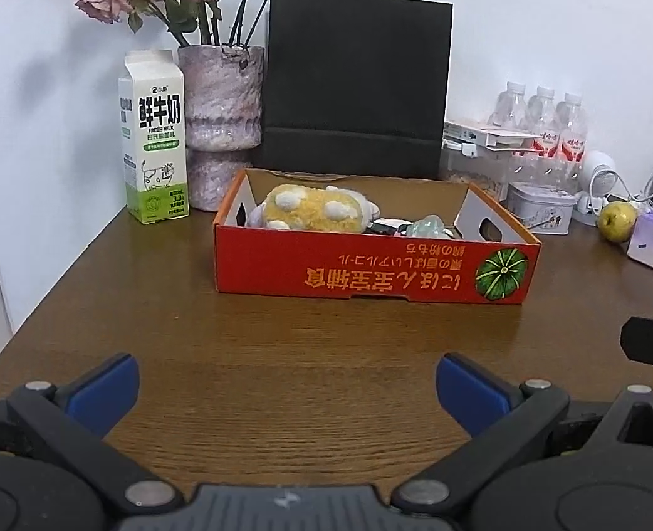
Can you tell me whether the brown wooden table at (291, 345) or the red cardboard box at (376, 273) is closer to the camera?
A) the brown wooden table
B) the red cardboard box
A

Say whether the milk carton at (155, 138) is located less than 290 millimetres from the camera that shot this.
A) Yes
B) No
B

please estimate depth for the yellow plush toy at (310, 208)
A) 931 millimetres
B) 1889 millimetres
C) 458 millimetres
D) 226 millimetres
C

From where the camera is, is the spot at pixel (586, 145) the more distant one compared to the black paper bag at (357, 81)?
A) Yes
B) No
A

Which is closest to the camera between the spot at pixel (428, 5) and the spot at pixel (319, 478)?
A) the spot at pixel (428, 5)
B) the spot at pixel (319, 478)
B

For this image, is the camera closer to the spot at pixel (548, 336) or not, when compared with the spot at pixel (621, 298)?
A) No
B) Yes
B

